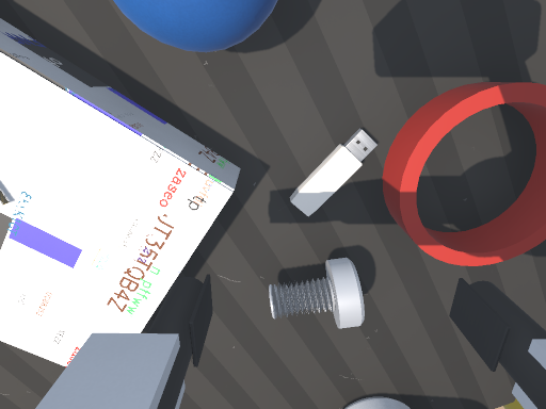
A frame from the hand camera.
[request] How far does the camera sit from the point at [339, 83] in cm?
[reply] Close to 15.2 cm.
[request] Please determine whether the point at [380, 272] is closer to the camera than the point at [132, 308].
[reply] No.
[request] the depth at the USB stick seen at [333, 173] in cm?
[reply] 16.1 cm, roughly.
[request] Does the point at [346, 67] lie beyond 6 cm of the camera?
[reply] Yes.
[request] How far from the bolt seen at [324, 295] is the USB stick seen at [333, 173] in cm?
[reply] It's about 6.7 cm.
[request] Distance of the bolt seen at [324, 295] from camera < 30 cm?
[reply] Yes.
